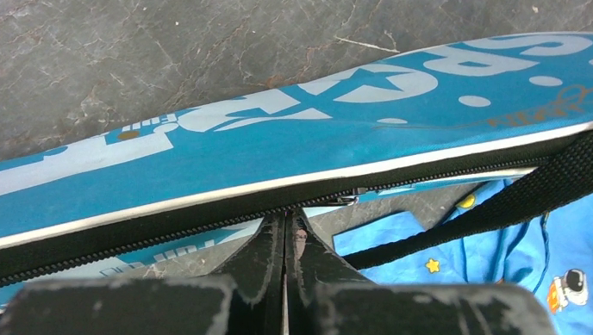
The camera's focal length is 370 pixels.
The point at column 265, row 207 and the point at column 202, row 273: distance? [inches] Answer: 7.0
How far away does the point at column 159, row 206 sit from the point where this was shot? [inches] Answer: 5.2
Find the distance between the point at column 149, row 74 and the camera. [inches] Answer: 11.2
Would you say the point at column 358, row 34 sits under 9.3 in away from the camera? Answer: no
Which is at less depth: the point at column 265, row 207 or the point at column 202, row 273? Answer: point at column 265, row 207
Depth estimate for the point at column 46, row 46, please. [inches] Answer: 10.4
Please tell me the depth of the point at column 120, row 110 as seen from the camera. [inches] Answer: 10.9
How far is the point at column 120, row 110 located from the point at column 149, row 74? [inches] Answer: 1.4
